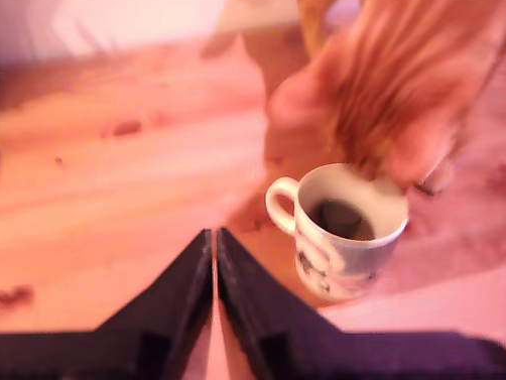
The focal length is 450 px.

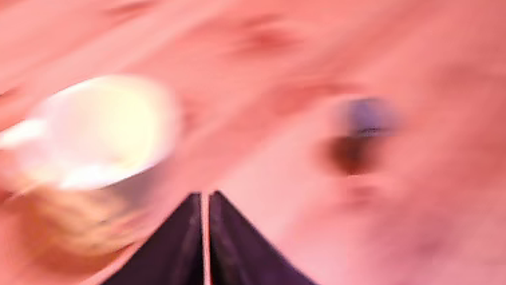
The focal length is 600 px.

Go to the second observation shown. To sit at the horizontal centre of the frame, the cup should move right.
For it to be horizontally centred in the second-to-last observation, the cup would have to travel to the left.
